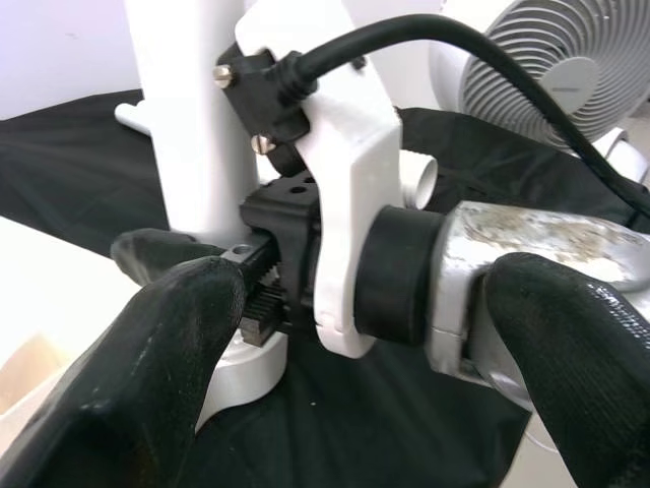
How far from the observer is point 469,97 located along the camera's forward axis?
1.492 feet

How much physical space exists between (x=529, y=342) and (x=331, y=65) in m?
0.071

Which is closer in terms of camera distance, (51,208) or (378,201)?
(378,201)

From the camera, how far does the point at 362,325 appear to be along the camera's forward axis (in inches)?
4.72

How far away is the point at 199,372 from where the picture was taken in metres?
0.074

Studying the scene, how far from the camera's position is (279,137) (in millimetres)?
105

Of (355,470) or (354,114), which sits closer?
(354,114)

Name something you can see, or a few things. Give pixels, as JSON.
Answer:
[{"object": "white fan", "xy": [554, 77]}]

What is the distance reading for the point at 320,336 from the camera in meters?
0.122

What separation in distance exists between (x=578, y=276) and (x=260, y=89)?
8.1cm

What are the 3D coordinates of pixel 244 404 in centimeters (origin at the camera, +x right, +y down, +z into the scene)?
(-3.7, 7.1, 18.2)

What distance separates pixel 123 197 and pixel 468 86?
36.8cm

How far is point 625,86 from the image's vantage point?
0.462m

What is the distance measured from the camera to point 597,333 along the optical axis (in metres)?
0.064

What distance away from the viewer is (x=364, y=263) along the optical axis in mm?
117

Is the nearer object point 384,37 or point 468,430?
point 384,37

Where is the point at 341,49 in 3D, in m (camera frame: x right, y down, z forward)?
(0.003, -0.042, 0.087)

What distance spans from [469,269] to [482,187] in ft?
0.941
